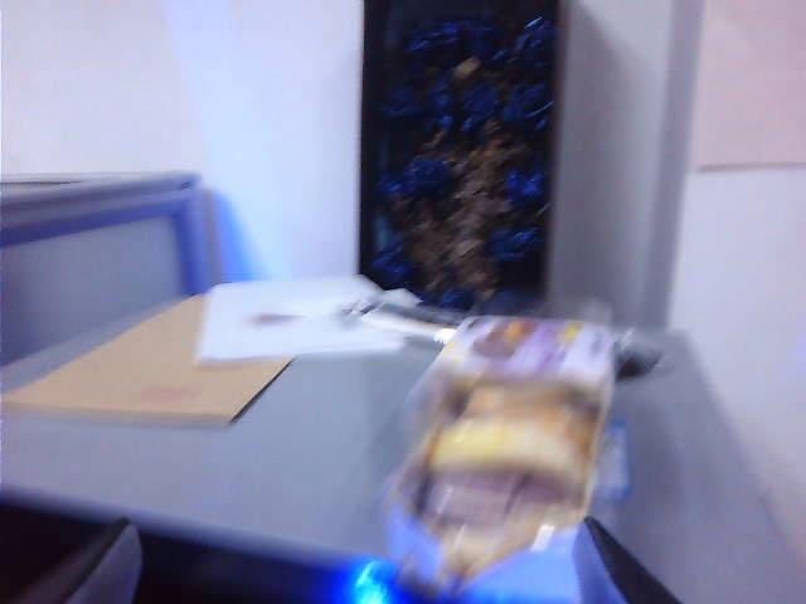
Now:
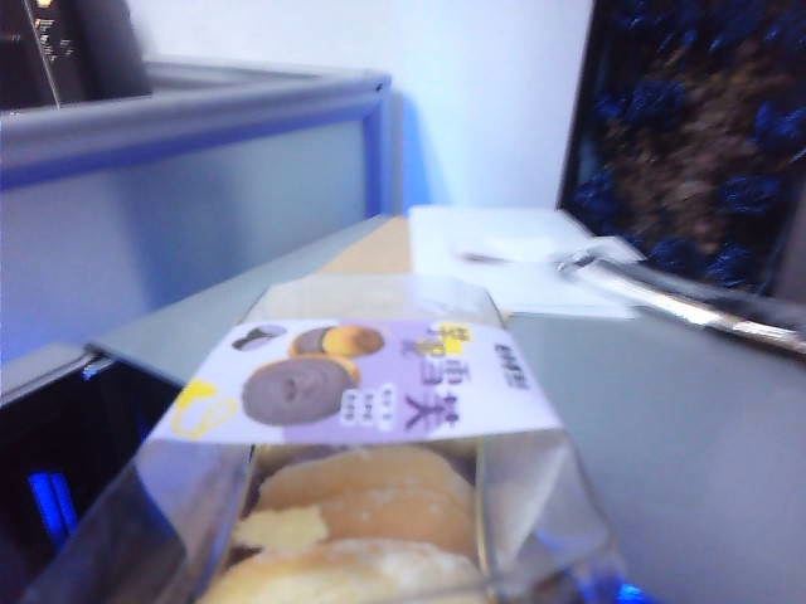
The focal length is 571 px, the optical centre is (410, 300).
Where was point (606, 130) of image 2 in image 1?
[392, 204]
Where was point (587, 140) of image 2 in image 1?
[379, 214]
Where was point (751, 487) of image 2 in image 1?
hidden
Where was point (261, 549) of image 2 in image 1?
moved
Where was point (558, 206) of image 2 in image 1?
[357, 273]
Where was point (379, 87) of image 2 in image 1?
[186, 185]
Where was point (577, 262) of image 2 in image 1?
[361, 310]
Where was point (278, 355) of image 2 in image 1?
moved
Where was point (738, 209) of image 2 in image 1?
[506, 258]
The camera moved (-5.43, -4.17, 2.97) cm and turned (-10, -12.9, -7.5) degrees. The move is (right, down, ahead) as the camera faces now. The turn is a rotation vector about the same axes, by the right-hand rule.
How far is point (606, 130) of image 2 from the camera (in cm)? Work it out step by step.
Same point in image 1: (392, 204)
Lens distortion: small
With the camera's turn undone = (392, 204) rotated by (10, 12.9, 7.5) degrees = (545, 101)
Disparity in x = 545 - 606 = -61 px
Pixels from centre = 545 - 410 = 135 px
Depth = (focal length * move right - pixels from centre * move ahead) / disparity = (571 * (-5.43) - 135 * 2.97) / (-61) = (-3100.53 - 400.95) / (-61) = -3501.48 / (-61) = 57.4 cm
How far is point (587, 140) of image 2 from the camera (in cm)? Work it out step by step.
Same point in image 1: (379, 214)
Lens distortion: small
With the camera's turn undone = (379, 214) rotated by (10, 12.9, 7.5) degrees = (529, 111)
Disparity in x = 529 - 587 = -58 px
Pixels from centre = 529 - 410 = 119 px
Depth = (focal length * move right - pixels from centre * move ahead) / disparity = (571 * (-5.43) - 119 * 2.97) / (-58) = (-3100.53 - 353.43) / (-58) = -3453.96 / (-58) = 59.6 cm
